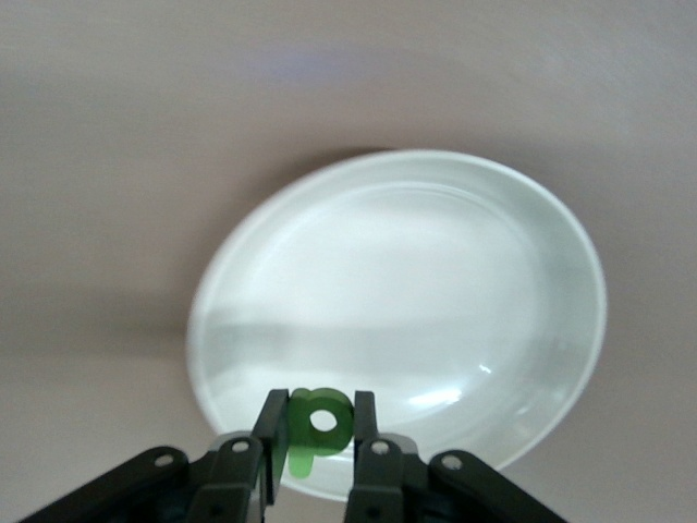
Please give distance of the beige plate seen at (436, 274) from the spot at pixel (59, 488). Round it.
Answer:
Straight line: 0.25 meters.
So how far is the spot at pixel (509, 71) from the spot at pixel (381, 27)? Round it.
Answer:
roughly 0.06 meters
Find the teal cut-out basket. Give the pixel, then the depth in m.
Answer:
I don't see any teal cut-out basket in this image.
